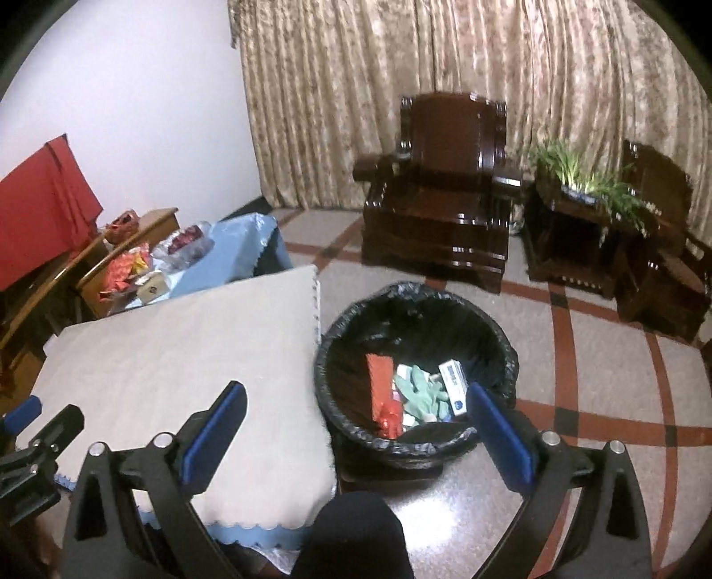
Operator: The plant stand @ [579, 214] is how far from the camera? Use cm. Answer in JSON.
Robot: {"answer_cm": 98.4}
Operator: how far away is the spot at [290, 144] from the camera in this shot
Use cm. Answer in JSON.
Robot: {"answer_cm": 214.2}
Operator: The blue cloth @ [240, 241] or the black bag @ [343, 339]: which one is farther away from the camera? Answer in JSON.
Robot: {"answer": "blue cloth"}
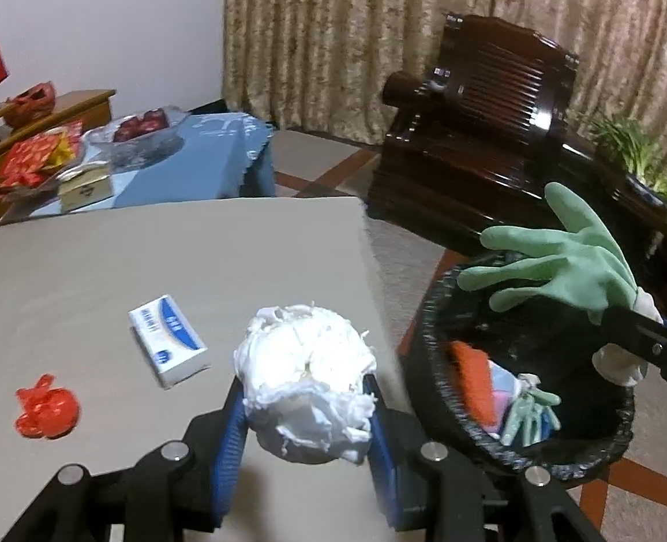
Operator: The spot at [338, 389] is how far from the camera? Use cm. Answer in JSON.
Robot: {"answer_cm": 10.3}
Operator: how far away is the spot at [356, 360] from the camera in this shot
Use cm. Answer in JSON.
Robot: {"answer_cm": 11.5}
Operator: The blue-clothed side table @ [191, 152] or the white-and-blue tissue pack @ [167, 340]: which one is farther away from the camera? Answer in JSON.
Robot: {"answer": "blue-clothed side table"}
